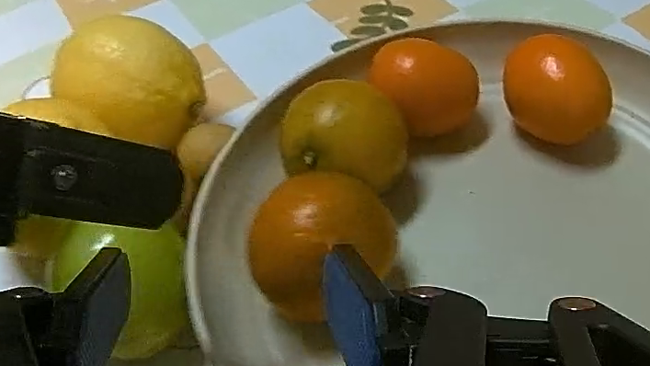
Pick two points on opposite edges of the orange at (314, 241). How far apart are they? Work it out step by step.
Real span ≈ 4.2 cm
Edges: (257, 283), (378, 196)
Span in the image = √((378 - 257)² + (283 - 196)²) = 149 px
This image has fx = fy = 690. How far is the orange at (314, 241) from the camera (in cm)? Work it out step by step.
Distance from the camera = focal length × real span / span in the image = 690 × 4.2 / 149 = 19.4 cm
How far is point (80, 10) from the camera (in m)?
0.386
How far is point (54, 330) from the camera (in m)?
0.097
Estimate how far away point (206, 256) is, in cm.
20.9
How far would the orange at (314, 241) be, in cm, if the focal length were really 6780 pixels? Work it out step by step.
Distance from the camera = focal length × real span / span in the image = 6780 × 4.2 / 149 = 191.1 cm
